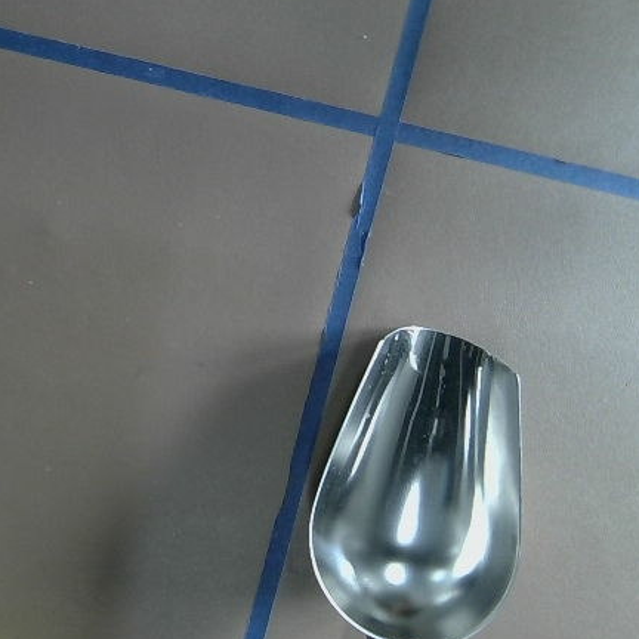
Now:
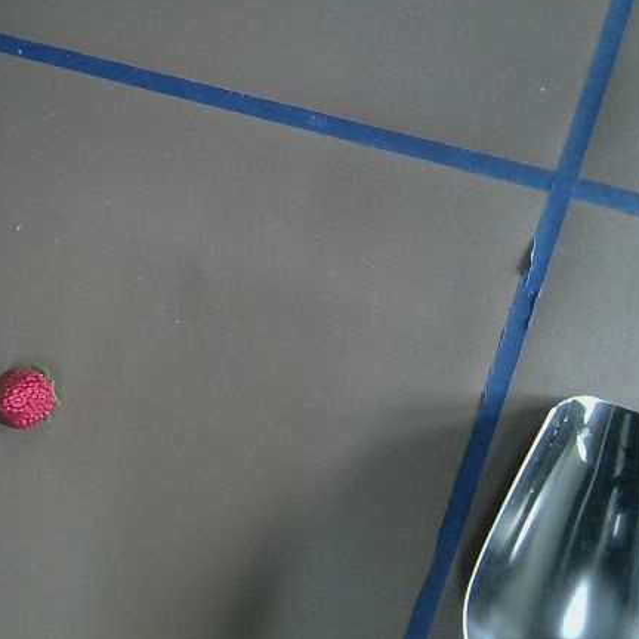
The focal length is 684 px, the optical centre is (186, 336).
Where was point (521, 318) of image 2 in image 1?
[354, 258]
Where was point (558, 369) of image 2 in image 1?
[388, 302]
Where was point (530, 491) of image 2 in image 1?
[365, 415]
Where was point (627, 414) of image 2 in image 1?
[447, 339]
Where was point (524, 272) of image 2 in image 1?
[355, 214]
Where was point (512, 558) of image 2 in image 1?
[352, 475]
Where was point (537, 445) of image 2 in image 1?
[369, 373]
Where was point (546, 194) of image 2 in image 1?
[372, 139]
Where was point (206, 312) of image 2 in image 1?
[59, 271]
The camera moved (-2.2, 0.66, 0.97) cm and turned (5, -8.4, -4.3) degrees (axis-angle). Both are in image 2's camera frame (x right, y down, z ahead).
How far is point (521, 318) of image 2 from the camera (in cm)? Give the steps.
Match in image 1: (354, 258)
Lens distortion: small
Corrected for the turn = (354, 258) rotated by (-5, 8.4, 4.3) degrees = (467, 333)
Shift in x = 467 - 521 = -54 px
Pixels from centre = 467 - 186 = 281 px
Depth = (focal length · move right - pixels from centre · move ahead) / shift = (684 · (-2.2) - 281 · 0.97) / (-54) = (-1504.8 - 272.57) / (-54) = -1777.37 / (-54) = 32.9 cm
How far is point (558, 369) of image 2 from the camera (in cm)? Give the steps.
Match in image 1: (388, 302)
Lens distortion: small
Corrected for the turn = (388, 302) rotated by (-5, 8.4, 4.3) degrees = (503, 382)
Shift in x = 503 - 558 = -55 px
Pixels from centre = 503 - 186 = 317 px
Depth = (focal length · move right - pixels from centre · move ahead) / shift = (684 · (-2.2) - 317 · 0.97) / (-55) = (-1504.8 - 307.49) / (-55) = -1812.29 / (-55) = 33.0 cm
